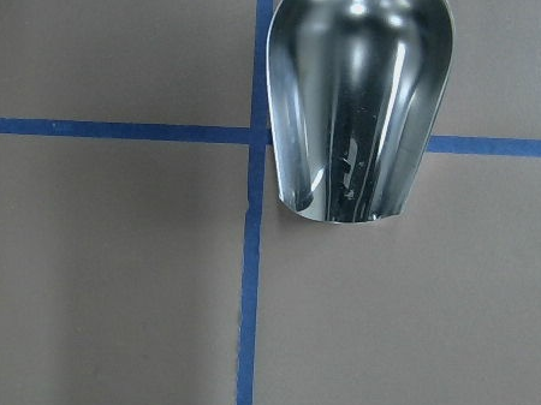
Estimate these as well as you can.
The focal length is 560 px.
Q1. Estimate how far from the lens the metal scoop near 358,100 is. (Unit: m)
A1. 0.301 m

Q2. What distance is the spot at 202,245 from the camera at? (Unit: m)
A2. 0.342 m

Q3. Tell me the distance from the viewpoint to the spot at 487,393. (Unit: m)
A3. 0.348 m

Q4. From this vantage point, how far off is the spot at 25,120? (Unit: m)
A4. 0.336 m

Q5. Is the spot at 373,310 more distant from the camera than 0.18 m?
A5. yes

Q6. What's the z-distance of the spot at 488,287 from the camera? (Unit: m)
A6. 0.344 m

